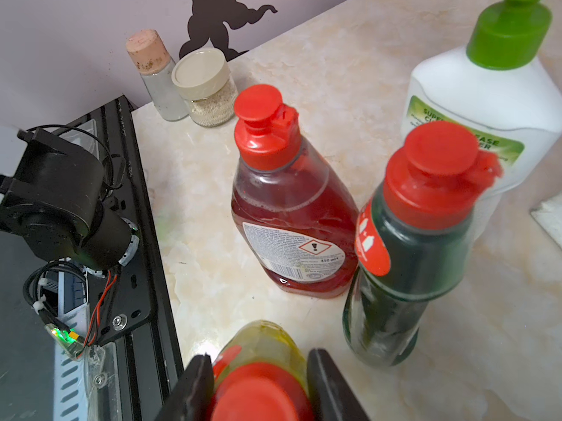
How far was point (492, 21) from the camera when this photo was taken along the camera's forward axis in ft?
0.49

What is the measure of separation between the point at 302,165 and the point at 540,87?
13.7 cm

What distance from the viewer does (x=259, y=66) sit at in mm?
486

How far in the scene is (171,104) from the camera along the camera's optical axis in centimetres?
42.8

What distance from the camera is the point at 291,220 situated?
158 millimetres

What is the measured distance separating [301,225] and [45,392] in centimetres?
32.3

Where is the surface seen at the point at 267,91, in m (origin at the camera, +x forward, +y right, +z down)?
(0.120, -0.006, -0.047)

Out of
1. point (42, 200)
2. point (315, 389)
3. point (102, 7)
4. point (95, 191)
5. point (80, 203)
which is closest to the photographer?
point (315, 389)

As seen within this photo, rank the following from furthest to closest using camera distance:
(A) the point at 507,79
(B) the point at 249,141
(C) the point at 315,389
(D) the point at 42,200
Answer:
1. (D) the point at 42,200
2. (A) the point at 507,79
3. (B) the point at 249,141
4. (C) the point at 315,389

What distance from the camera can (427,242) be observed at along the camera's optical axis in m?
0.11

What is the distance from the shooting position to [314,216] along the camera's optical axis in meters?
0.16

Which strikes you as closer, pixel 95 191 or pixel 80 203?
pixel 80 203

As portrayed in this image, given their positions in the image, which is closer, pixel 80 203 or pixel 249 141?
pixel 249 141

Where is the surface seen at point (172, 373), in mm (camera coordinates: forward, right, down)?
(269, -105, 145)

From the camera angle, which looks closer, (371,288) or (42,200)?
(371,288)

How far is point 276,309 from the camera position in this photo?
11.18 inches

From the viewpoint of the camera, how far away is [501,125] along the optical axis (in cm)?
17.4

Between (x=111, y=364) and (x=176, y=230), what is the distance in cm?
14.7

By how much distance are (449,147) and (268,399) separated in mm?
86

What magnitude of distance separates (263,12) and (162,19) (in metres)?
0.19

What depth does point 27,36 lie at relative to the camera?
40.8cm

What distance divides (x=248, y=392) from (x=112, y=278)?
0.31 metres

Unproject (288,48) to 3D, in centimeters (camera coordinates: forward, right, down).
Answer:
(49.5, 1.1, -26.2)
